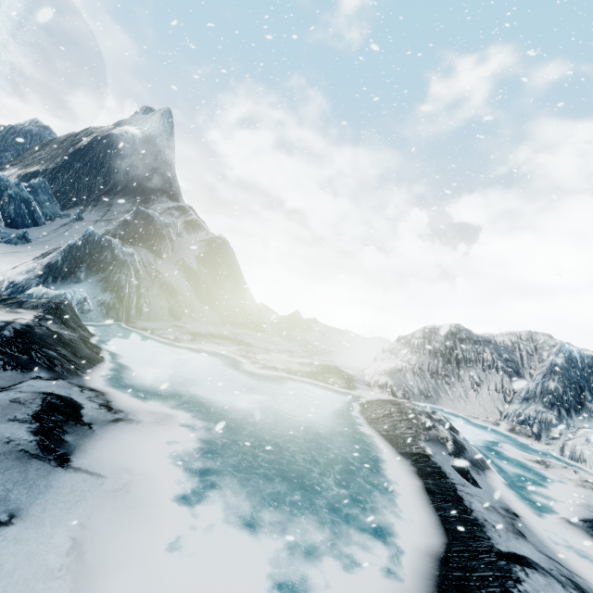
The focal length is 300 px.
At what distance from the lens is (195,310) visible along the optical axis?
89.9 feet

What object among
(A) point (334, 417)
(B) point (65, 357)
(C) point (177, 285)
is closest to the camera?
(B) point (65, 357)

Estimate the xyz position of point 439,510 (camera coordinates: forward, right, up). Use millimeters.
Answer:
(5684, 2744, -4112)

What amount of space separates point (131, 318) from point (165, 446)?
17.7 meters

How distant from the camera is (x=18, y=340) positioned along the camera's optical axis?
8.03m

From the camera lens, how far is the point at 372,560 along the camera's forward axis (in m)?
4.39

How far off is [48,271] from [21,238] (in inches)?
435

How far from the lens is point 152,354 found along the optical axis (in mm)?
14422

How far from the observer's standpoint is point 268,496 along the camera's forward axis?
547 cm

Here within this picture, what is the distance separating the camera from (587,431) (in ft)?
40.5

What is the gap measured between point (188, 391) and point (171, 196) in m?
39.4

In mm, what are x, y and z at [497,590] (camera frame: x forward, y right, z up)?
(3730, 2524, -3701)

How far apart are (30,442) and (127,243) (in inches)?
1094

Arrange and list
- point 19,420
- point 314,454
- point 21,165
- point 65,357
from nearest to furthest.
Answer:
point 19,420
point 314,454
point 65,357
point 21,165

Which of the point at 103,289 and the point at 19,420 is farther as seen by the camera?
the point at 103,289

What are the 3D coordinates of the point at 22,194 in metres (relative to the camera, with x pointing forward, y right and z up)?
(30.23, -27.92, 10.44)

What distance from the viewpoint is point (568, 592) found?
3.91m

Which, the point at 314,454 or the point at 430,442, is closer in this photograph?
the point at 314,454

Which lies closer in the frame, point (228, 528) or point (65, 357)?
point (228, 528)

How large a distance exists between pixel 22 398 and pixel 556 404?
832 inches

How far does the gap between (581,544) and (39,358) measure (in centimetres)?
1319

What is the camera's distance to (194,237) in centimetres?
3725

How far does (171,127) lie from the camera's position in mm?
53938
